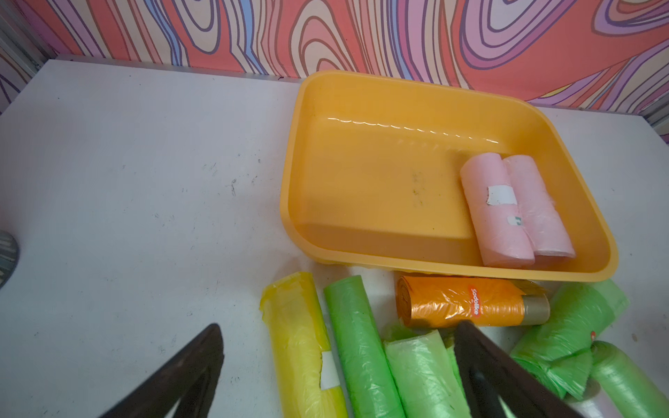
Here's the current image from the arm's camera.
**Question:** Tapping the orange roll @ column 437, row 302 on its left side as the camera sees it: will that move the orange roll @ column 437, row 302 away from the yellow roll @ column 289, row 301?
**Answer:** yes

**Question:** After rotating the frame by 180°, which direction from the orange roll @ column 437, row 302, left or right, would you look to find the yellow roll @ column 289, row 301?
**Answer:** right

